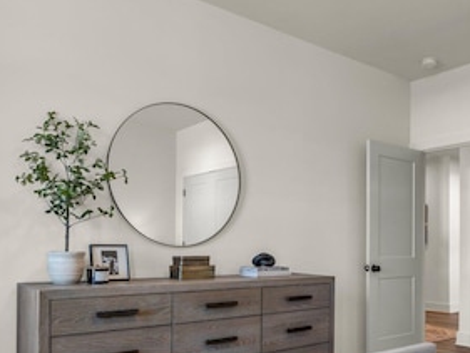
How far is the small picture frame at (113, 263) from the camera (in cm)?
284.0
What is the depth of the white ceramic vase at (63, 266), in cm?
247.9
